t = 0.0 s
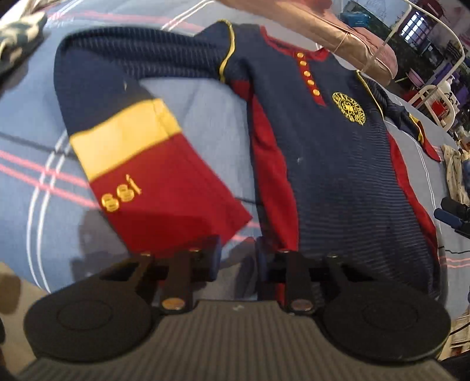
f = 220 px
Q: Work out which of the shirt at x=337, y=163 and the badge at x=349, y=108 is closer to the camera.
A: the shirt
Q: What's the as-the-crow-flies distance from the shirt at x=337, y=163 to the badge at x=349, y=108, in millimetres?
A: 160 mm
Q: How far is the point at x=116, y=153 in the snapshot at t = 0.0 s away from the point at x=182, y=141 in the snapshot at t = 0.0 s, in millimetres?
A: 58 mm
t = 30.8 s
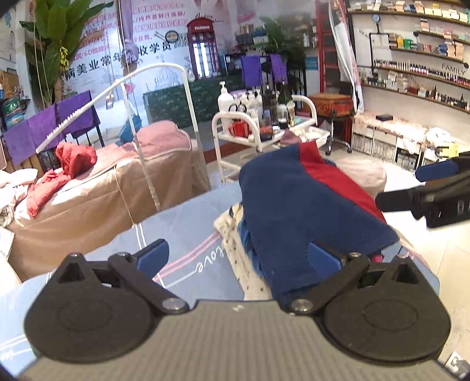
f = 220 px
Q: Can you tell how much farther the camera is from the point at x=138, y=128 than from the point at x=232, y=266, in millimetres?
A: 1031 mm
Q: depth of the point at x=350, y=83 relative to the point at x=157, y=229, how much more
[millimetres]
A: 1518 mm
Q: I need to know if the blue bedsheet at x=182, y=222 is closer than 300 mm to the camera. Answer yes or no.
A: no
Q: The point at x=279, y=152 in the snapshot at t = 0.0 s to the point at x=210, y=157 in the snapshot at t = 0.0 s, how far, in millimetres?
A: 69 mm
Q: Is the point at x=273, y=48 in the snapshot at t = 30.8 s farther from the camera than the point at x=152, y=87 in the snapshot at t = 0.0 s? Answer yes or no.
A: yes
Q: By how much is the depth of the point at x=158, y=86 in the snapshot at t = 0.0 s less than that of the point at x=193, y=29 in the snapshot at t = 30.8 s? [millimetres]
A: 2868 mm
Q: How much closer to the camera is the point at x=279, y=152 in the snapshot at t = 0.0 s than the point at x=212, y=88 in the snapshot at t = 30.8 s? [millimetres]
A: 3270 mm
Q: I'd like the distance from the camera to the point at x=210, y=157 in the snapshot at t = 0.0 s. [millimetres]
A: 194 mm
